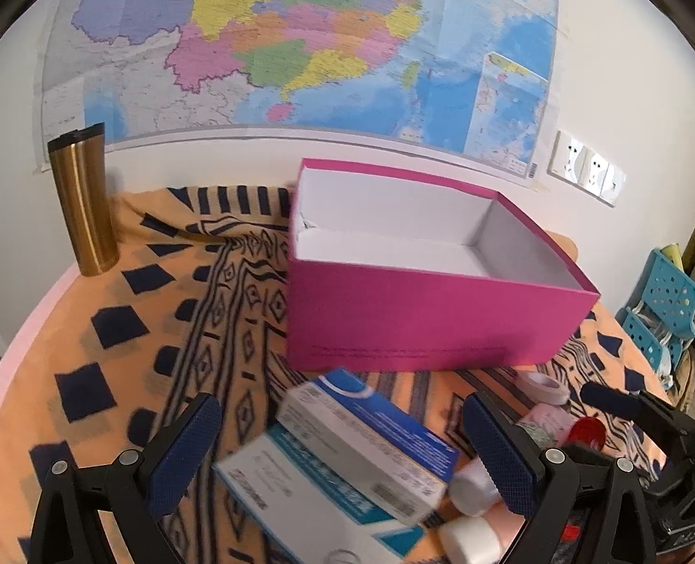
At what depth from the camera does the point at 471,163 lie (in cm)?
39.1

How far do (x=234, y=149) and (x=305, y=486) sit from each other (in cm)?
39.5

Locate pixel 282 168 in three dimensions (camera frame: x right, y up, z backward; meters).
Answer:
(-0.089, 0.159, -0.379)

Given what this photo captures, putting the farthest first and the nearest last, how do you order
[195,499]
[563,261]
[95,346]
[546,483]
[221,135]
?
[221,135] > [563,261] > [95,346] > [195,499] > [546,483]

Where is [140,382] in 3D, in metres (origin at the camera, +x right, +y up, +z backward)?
(-0.161, -0.074, -0.176)

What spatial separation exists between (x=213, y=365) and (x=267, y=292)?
101mm

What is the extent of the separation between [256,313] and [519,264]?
31.7cm

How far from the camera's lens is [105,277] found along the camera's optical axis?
10.49 inches

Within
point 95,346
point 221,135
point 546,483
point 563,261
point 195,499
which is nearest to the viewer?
point 546,483

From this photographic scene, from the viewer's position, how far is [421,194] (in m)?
0.374

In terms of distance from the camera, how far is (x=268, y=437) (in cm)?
15.3

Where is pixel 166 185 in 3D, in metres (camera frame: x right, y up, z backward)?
(-0.269, 0.153, -0.363)

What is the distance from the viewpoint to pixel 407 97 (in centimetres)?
33.4

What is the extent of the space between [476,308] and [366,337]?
8.0 centimetres

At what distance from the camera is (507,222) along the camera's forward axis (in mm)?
355

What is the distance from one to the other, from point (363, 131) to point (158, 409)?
387 millimetres

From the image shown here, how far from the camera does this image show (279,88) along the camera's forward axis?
12.40 inches

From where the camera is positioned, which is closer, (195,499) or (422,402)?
(195,499)

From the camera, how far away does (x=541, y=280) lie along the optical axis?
0.949ft

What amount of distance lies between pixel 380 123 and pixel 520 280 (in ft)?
0.901

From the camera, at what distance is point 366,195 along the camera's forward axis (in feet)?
1.211

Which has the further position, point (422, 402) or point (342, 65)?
point (342, 65)

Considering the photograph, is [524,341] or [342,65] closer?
[524,341]
